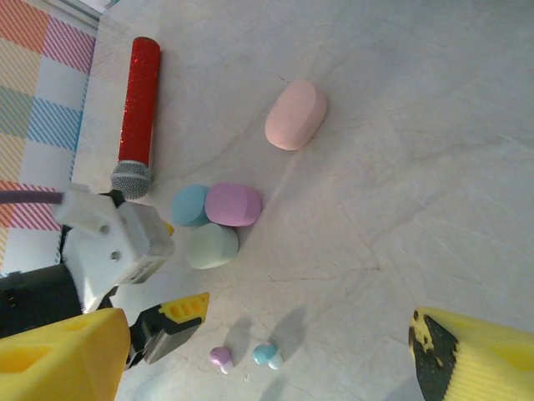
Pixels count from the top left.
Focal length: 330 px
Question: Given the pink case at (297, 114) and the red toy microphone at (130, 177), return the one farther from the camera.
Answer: Depth comparison of the pink case at (297, 114) and the red toy microphone at (130, 177): the farther is the red toy microphone.

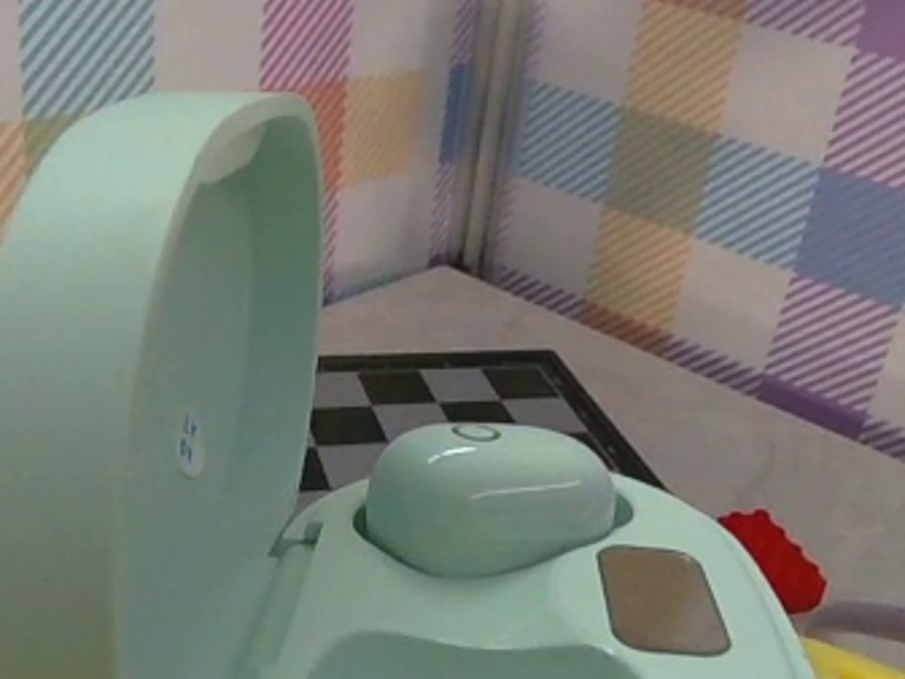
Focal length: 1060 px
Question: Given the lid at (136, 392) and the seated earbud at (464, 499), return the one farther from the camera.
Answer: Depth comparison of the lid at (136, 392) and the seated earbud at (464, 499): the farther is the seated earbud.

